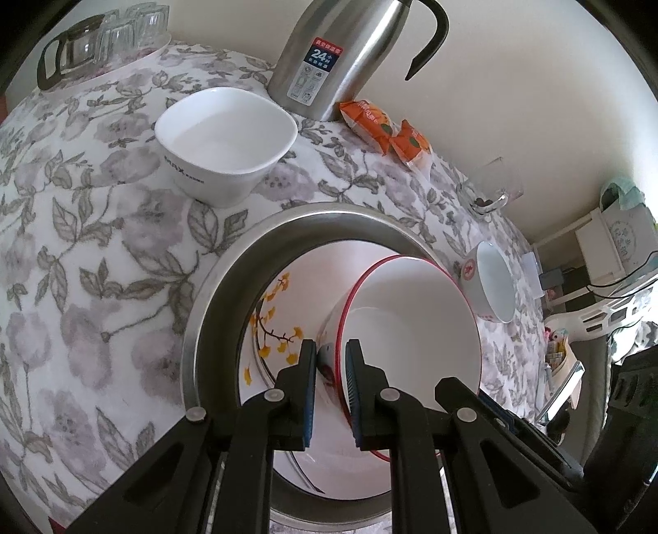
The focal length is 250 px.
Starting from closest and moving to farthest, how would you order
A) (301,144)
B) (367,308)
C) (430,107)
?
(367,308) → (301,144) → (430,107)

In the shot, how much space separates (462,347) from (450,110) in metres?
0.469

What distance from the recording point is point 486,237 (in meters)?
0.410

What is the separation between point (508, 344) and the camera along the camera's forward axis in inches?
13.62

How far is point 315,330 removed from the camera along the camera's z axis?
0.169 metres

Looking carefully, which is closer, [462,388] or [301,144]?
[462,388]

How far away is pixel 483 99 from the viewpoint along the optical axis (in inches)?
12.73

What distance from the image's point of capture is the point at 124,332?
0.136 m

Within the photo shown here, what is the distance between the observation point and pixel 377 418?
70mm

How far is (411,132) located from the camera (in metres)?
0.325

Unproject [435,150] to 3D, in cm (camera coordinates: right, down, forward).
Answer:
(23.7, -29.0, 46.5)

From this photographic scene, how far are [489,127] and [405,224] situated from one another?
0.354 metres

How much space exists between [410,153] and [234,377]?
0.354m

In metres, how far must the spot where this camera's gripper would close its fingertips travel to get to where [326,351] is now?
0.024

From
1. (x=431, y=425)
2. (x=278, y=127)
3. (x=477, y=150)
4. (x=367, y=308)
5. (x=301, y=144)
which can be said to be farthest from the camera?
(x=477, y=150)

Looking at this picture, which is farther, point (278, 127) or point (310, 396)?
point (278, 127)

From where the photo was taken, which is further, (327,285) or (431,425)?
(327,285)

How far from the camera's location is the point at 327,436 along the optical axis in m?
0.147

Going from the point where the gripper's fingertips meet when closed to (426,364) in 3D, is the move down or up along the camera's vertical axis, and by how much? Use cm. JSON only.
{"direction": "down", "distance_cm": 2.2}

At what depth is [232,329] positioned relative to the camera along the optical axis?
120mm

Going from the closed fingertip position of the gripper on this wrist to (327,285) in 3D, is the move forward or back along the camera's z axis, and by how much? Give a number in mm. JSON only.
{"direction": "forward", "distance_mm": 39}

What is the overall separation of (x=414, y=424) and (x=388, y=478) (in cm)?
11.7

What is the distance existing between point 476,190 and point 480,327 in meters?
0.241

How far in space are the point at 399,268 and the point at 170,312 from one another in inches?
6.27

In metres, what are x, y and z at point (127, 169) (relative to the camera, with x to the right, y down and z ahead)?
(-0.190, -0.107, 0.164)

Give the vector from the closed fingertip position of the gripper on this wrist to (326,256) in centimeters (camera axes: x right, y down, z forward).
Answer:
(-0.1, -5.2, 3.3)

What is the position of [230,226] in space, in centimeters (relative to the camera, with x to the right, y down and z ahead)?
(-8.3, -4.8, 19.9)
